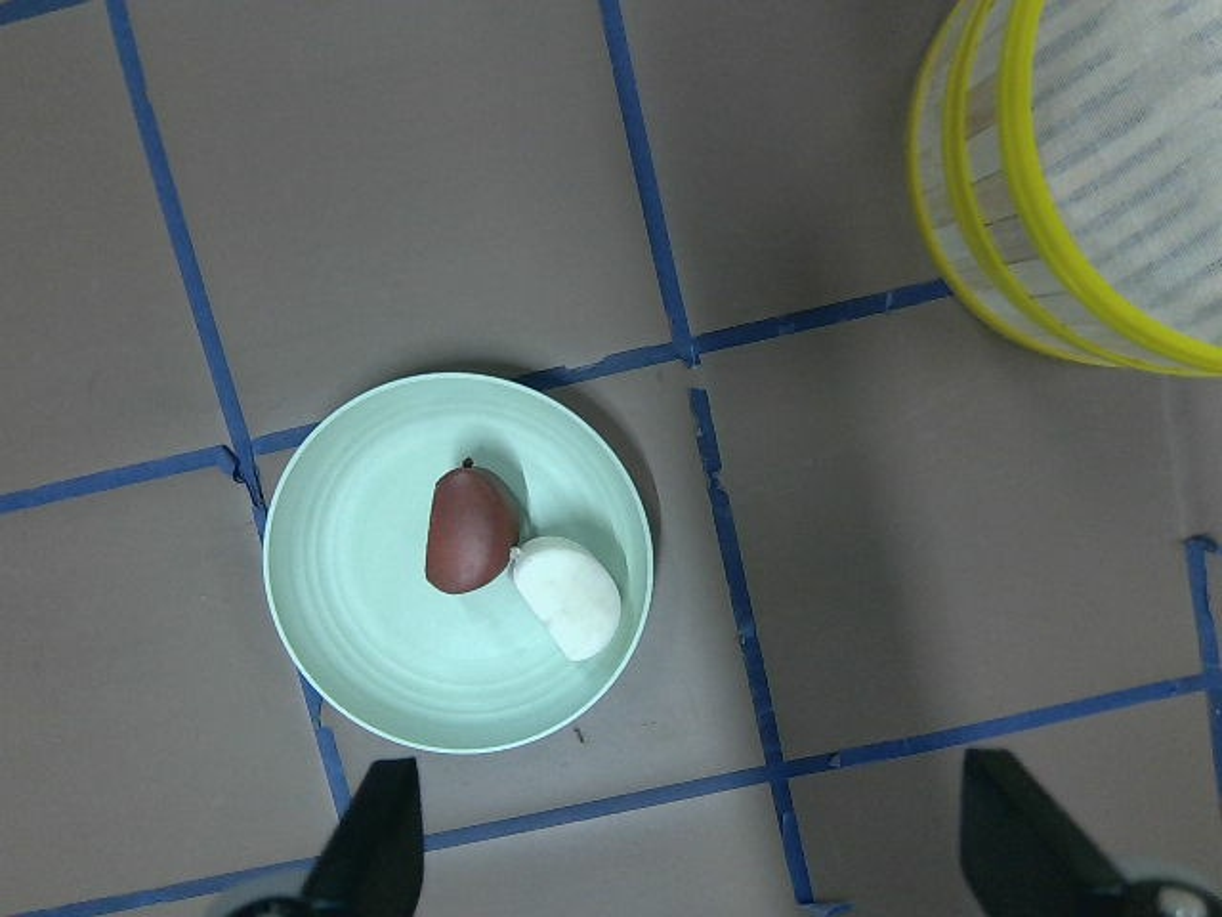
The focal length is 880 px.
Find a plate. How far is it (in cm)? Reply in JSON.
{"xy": [365, 593], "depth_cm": 47.9}
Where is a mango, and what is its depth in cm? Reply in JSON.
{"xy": [470, 530], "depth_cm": 43.2}
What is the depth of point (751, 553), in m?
0.48
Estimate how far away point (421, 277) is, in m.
0.46
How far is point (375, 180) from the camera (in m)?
0.45
